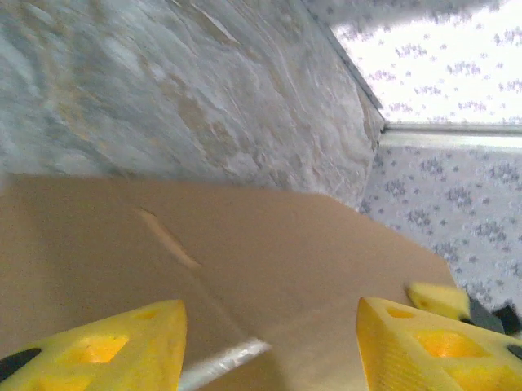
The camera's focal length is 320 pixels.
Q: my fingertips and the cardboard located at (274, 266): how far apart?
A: about 10.9 cm
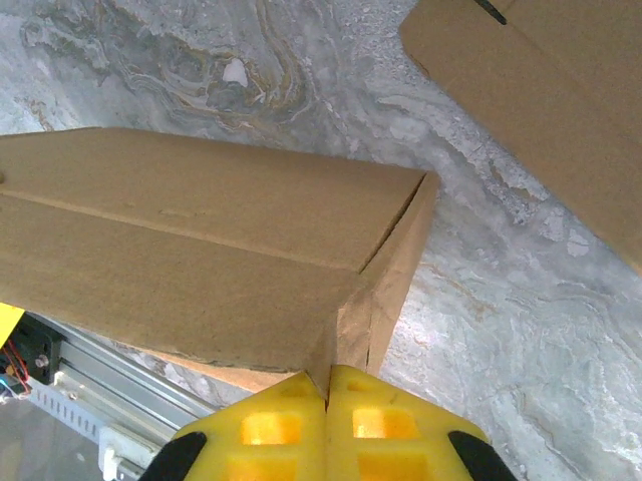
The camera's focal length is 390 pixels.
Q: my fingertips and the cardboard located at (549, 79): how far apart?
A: about 21.4 cm
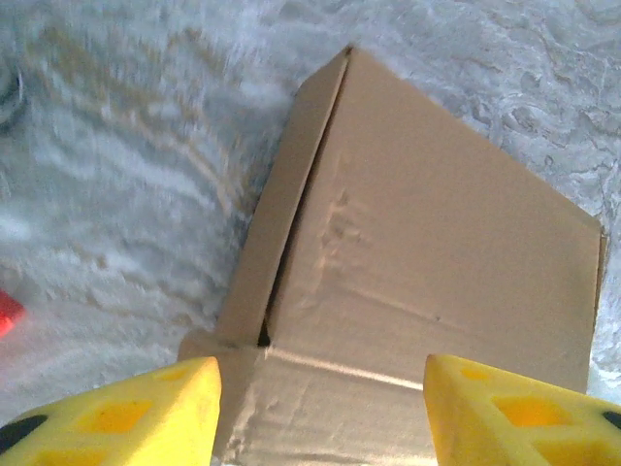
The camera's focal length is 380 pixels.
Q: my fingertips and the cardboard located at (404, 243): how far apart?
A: about 12.5 cm
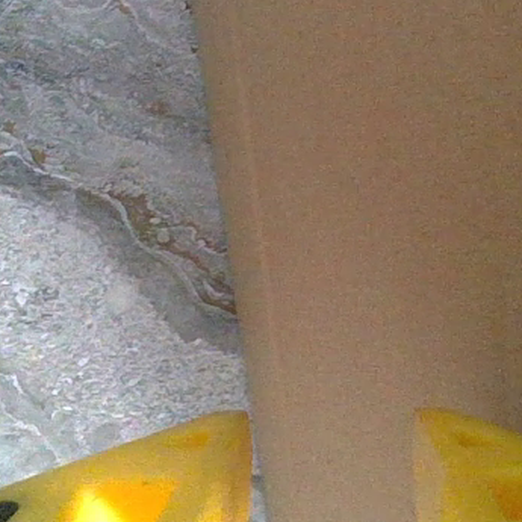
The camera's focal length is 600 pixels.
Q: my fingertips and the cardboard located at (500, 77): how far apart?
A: about 6.0 cm
